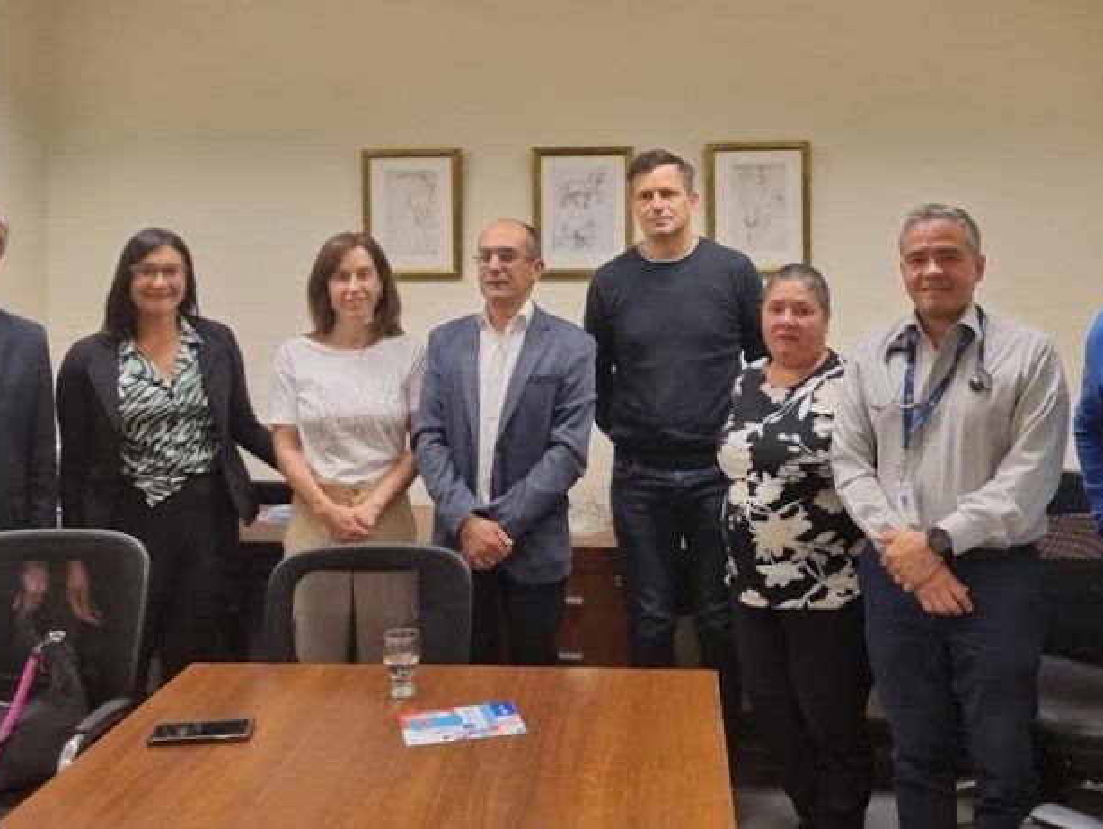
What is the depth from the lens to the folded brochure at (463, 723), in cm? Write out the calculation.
Edges: (400, 731), (522, 717)
True size across the view ≈ 19.6 cm
Size in the image = sqrt((522 - 400)^2 + (731 - 717)^2) = 123 px
Focal length ≈ 1020 px
Distance from the camera = focal length * true size / size in the image = 1020 * 19.6 / 123 = 162.5 cm
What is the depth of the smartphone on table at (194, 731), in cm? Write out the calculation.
Edges: (148, 735), (254, 729)
True size across the view ≈ 16.5 cm
Size in the image = sqrt((254 - 148)^2 + (735 - 729)^2) = 106 px
Distance from the camera = focal length * true size / size in the image = 1020 * 16.5 / 106 = 158.8 cm
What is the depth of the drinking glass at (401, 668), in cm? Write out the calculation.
Edges: (401, 627), (401, 700)
True size across the view ≈ 12.7 cm
Size in the image = 700 - 627 = 73 px
Distance from the camera = focal length * true size / size in the image = 1020 * 12.7 / 73 = 177.5 cm
